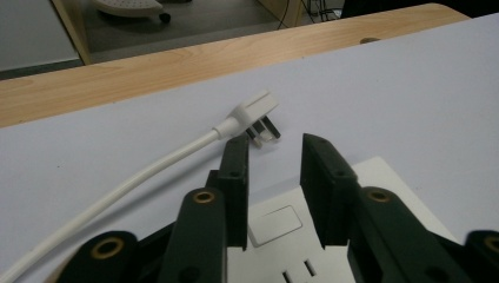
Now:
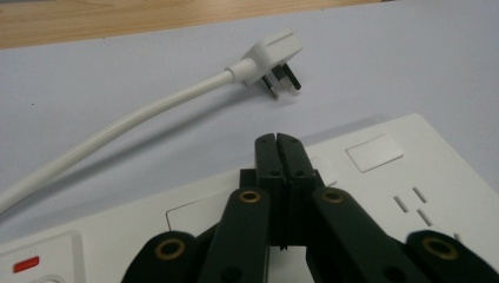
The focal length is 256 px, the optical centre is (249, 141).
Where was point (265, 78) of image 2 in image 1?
[248, 130]
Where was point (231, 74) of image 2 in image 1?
[217, 133]
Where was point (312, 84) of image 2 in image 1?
[292, 130]
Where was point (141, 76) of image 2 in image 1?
[145, 134]
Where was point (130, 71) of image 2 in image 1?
[135, 131]
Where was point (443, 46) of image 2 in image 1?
[415, 83]
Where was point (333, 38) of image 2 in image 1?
[312, 84]
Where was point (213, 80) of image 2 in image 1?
[202, 140]
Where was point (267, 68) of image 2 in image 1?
[248, 125]
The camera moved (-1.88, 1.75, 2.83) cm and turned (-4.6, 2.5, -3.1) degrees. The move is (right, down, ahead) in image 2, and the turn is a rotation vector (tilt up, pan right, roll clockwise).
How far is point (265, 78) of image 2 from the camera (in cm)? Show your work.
Same point in image 1: (248, 130)
Lens distortion: small
Corrected for the turn = (248, 130) rotated by (4.6, -2.5, 3.1) degrees = (238, 109)
Disparity in y = 109 - 78 = 31 px
Pixels from centre = 109 - 141 = -32 px
Depth = (focal length * move down - pixels from centre * move ahead) / disparity = (256 * 1.75 - (-32) * 2.83) / 31 = (448 - (-90.56)) / 31 = 538.56 / 31 = 17.4 cm
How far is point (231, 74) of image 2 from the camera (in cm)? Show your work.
Same point in image 1: (217, 133)
Lens distortion: small
Corrected for the turn = (217, 133) rotated by (4.6, -2.5, 3.1) degrees = (206, 110)
Disparity in y = 110 - 74 = 36 px
Pixels from centre = 110 - 141 = -31 px
Depth = (focal length * move down - pixels from centre * move ahead) / disparity = (256 * 1.75 - (-31) * 2.83) / 36 = (448 - (-87.73)) / 36 = 535.73 / 36 = 14.9 cm
